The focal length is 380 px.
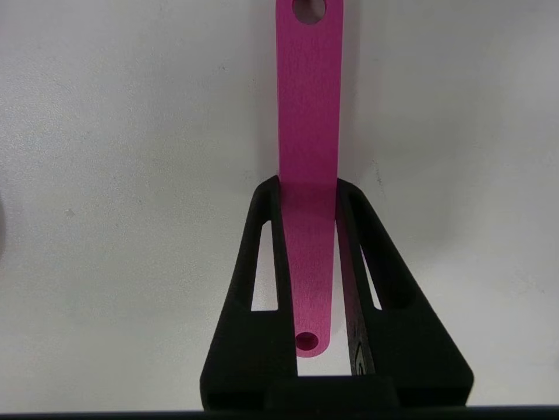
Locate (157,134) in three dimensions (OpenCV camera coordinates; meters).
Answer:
(-0.039, -0.024, 0.119)

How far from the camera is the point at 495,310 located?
14.6 centimetres

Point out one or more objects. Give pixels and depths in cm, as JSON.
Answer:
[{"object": "short pink strip", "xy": [308, 116], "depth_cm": 10.2}]

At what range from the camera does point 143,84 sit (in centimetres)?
11.3

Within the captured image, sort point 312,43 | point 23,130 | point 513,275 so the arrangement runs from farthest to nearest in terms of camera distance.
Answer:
point 513,275 > point 23,130 > point 312,43

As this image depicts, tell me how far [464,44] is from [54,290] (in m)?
0.16

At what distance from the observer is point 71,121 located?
0.383 feet

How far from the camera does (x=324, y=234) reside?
116 millimetres

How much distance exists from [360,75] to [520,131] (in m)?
0.06

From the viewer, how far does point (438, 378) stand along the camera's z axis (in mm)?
65

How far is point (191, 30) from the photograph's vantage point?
10.7cm

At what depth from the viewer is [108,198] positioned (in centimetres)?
12.7

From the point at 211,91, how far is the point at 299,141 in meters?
0.03

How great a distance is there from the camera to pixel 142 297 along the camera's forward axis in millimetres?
143

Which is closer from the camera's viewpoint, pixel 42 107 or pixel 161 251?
pixel 42 107

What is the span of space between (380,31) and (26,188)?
0.12 metres

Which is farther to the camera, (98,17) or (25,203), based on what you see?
(25,203)

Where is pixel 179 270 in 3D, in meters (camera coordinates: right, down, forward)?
(-0.037, 0.022, 0.139)
